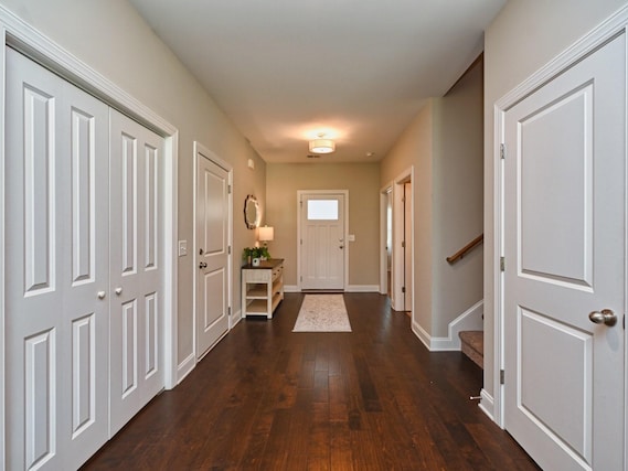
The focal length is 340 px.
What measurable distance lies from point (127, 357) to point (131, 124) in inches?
56.8

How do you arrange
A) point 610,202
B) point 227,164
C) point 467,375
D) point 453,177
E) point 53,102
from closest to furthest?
point 610,202, point 53,102, point 467,375, point 453,177, point 227,164

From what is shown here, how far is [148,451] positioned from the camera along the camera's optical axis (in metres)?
1.87

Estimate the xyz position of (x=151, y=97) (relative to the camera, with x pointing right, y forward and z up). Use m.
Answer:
(-1.08, 2.32, 0.92)

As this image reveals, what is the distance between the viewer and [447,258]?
3.42 metres

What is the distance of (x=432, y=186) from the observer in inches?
136

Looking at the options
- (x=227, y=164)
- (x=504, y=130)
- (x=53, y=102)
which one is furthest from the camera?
(x=227, y=164)

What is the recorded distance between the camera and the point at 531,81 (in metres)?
1.75

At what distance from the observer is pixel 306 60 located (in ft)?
8.77

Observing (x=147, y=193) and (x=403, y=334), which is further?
(x=403, y=334)

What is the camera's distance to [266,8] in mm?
2058

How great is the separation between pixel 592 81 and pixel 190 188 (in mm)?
2719

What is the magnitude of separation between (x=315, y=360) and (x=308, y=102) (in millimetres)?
2560

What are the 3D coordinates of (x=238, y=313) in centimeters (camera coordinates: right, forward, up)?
(-101, 467, -106)

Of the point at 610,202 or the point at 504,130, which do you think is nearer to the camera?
the point at 610,202

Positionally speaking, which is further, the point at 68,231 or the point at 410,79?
the point at 410,79

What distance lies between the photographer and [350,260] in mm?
6806

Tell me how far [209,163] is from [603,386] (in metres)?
3.31

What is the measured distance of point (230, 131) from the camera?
4148 mm

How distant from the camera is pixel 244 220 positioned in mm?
5043

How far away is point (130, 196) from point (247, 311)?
2.97m

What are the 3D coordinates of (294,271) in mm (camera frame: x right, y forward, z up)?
(-389, 6846, -728)

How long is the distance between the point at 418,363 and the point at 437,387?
500mm
